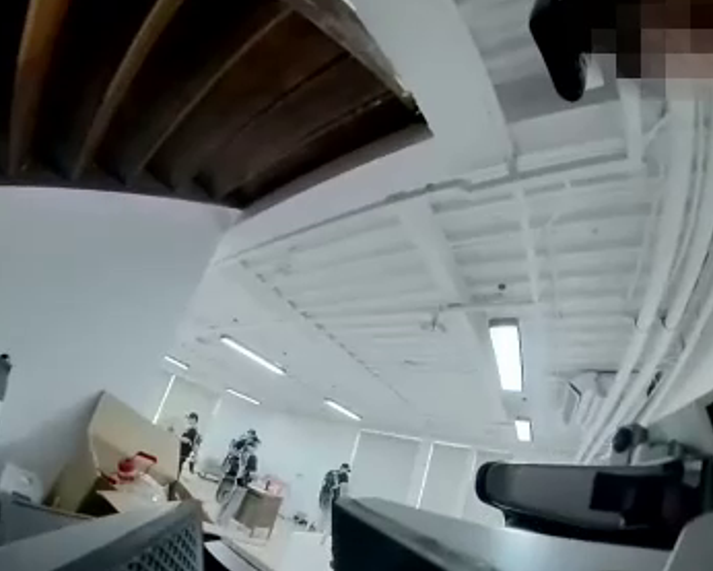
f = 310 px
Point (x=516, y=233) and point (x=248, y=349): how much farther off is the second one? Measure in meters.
Point (x=248, y=349) sits 2.15 metres further back.
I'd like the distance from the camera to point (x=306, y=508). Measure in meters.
It's 4.40 metres away.
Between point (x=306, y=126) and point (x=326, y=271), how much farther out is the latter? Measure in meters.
About 1.25 metres.
